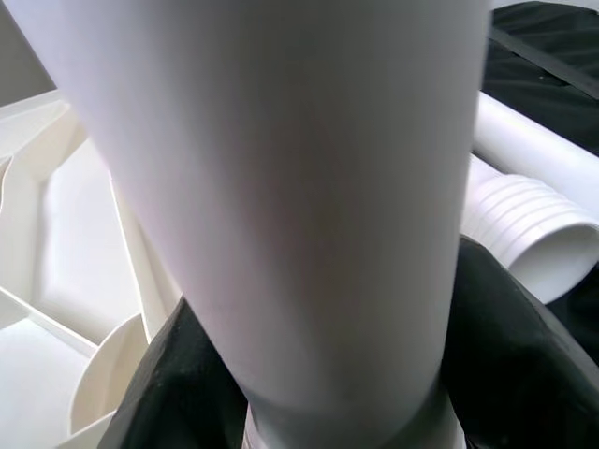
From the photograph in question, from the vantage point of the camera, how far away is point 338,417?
2.26 inches

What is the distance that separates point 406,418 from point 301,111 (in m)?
0.050

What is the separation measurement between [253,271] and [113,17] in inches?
1.36

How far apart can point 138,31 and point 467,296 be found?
0.196 feet

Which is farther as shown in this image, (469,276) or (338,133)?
(469,276)

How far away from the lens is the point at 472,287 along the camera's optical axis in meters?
0.064

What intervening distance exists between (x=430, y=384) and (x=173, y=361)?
0.041 m

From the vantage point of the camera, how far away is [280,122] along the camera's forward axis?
4.3 centimetres

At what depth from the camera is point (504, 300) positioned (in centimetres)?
6.2

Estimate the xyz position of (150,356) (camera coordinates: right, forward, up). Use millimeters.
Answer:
(-25, 63, -23)

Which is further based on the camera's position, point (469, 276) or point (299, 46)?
point (469, 276)

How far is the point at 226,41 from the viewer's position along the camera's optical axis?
0.129ft

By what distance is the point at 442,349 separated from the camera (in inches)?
2.40

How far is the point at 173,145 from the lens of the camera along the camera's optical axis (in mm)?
47

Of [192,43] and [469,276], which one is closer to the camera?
[192,43]

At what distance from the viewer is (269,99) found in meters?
0.042

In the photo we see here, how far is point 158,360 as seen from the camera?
61 millimetres

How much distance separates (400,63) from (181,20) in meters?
0.024

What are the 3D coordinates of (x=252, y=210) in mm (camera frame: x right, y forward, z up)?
(-6, 49, 1)

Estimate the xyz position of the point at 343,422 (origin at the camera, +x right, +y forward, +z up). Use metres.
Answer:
(0.006, 0.058, -0.031)

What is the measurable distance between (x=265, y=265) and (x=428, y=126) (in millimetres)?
28
